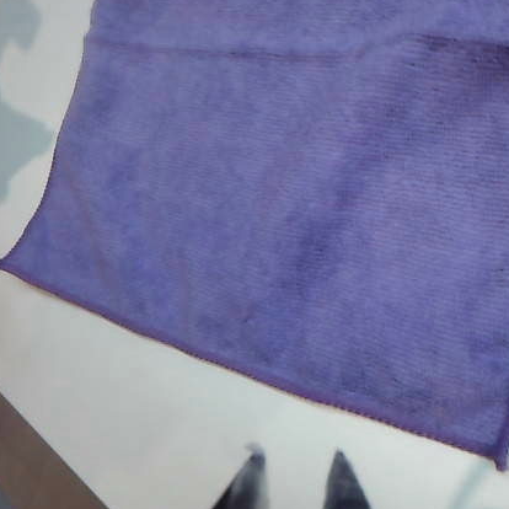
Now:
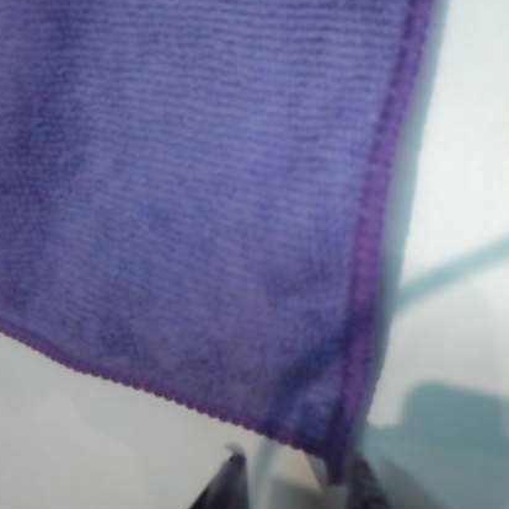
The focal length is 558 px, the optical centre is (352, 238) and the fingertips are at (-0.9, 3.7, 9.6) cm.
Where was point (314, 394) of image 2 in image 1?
[487, 416]
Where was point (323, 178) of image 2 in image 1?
[508, 290]
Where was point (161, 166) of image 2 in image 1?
[394, 279]
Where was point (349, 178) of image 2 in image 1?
out of view
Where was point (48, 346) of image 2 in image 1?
[290, 385]
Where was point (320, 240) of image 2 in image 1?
[505, 322]
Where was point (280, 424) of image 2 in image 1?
[462, 436]
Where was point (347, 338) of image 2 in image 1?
out of view
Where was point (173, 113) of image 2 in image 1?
[405, 250]
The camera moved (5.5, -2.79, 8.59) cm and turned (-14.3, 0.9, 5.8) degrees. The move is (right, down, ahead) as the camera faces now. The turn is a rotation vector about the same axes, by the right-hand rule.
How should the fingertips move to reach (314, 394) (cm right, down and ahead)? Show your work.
In image 1: (487, 416)
Lens distortion: small
With the camera's turn undone = (487, 416) rotated by (14.3, -0.9, -5.8) degrees = (482, 258)
Shift in x = 482 − 314 = 168 px
Pixels from centre = 482 − 352 = 130 px
Depth = (focal length × move right − pixels from centre × move ahead) / shift = (558 × 5.5 − 130 × 8.59) / 168 = (3069 − 1116.7) / 168 = 1952.3 / 168 = 11.6 cm
Right of the camera = (x − centre x) × depth / focal length = (314 − 352) × 11.6 / 558 = -0.8 cm
Down from the camera = (y − centre y) × depth / focal length = (394 − 238) × 11.6 / 558 = 3.2 cm
Offset = (right, down, depth) − fingertips = (-0.8, 3.2, 11.6) − (-0.9, 3.7, 9.6) = (0.1, -0.5, 2.0) cm
Would closing now pinch that exact spot? no
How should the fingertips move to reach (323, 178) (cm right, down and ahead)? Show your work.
In image 1: (508, 290)
Lens distortion: small
With the camera's turn undone = (508, 290) rotated by (14.3, -0.9, -5.8) degrees = (498, 134)
Shift in x = 498 − 323 = 175 px
Pixels from centre = 498 − 352 = 146 px
Depth = (focal length × move right − pixels from centre × move ahead) / shift = (558 × 5.5 − 146 × 8.59) / 175 = (3069 − 1254.14) / 175 = 1814.86 / 175 = 10.4 cm
Right of the camera = (x − centre x) × depth / focal length = (323 − 352) × 10.4 / 558 = -0.5 cm
Down from the camera = (y − centre y) × depth / focal length = (178 − 238) × 10.4 / 558 = -1.1 cm
Offset = (right, down, depth) − fingertips = (-0.5, -1.1, 10.4) − (-0.9, 3.7, 9.6) = (0.4, -4.8, 0.8) cm
Would closing now pinch that exact spot? no
